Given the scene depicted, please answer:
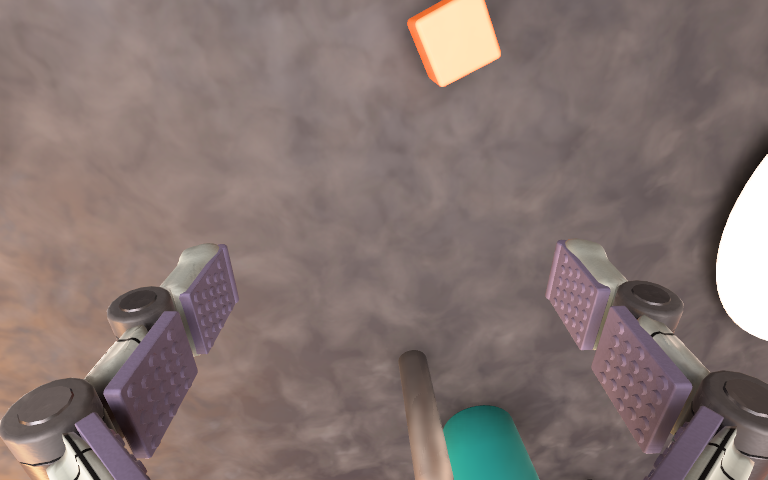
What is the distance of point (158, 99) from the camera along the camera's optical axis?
0.274 meters

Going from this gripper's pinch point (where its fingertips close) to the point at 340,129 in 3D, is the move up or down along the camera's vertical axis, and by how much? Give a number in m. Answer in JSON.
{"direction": "up", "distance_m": 0.088}

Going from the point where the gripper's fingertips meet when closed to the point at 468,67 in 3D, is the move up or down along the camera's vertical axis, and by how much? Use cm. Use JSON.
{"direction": "up", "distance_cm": 11.1}

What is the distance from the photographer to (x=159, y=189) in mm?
303

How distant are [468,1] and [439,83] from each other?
0.044 m

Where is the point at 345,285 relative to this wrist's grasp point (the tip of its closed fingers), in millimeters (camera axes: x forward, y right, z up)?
(217, -36, -30)

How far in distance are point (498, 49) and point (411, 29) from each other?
54 mm

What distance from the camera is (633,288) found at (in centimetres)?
10.7

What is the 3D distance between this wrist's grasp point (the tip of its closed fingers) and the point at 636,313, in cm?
7.1

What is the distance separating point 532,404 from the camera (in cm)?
45.0

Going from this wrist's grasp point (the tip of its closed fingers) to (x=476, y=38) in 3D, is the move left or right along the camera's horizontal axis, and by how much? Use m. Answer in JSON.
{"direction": "right", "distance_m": 0.050}

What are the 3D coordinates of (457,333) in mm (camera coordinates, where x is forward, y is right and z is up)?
(392, 70, -89)

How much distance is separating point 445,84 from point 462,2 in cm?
4.3

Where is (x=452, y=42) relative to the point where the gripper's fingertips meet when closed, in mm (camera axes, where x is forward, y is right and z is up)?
(94, 36, 122)

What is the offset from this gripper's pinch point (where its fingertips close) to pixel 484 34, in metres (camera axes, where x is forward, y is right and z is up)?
(0.094, 0.054, 0.126)

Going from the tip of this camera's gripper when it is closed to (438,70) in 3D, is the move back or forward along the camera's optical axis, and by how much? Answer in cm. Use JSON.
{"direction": "forward", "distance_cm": 10.1}

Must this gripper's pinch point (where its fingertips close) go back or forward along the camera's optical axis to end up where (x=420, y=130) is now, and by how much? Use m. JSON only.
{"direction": "forward", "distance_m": 0.157}

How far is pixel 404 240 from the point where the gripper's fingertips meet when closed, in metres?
0.200

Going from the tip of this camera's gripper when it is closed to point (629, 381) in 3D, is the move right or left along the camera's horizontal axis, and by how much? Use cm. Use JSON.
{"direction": "right", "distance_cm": 5.4}

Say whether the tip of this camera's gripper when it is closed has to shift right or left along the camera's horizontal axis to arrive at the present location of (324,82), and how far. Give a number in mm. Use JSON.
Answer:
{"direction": "left", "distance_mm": 42}
